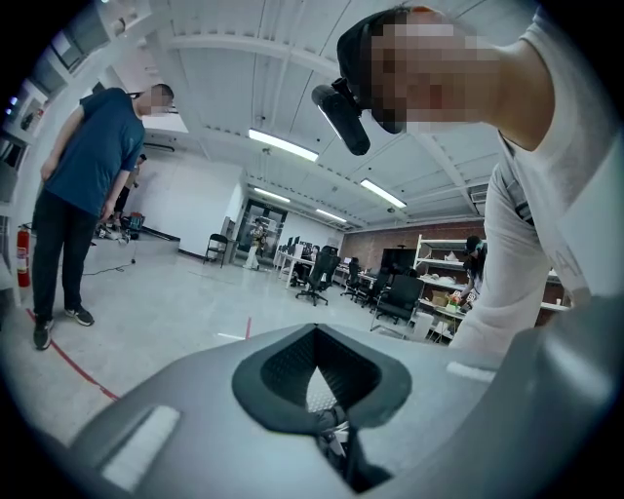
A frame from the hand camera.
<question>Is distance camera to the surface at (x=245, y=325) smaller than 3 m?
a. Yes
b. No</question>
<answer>a.</answer>
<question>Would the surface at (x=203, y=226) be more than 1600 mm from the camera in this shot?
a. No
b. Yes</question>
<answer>b.</answer>
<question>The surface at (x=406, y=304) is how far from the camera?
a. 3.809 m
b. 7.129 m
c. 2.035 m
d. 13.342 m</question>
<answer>c.</answer>
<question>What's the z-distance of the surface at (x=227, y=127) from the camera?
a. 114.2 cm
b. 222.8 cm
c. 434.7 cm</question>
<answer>b.</answer>
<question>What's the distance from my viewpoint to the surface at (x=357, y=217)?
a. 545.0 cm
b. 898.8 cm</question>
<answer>a.</answer>
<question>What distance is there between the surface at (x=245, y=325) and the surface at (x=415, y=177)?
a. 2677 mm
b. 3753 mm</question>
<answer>b.</answer>
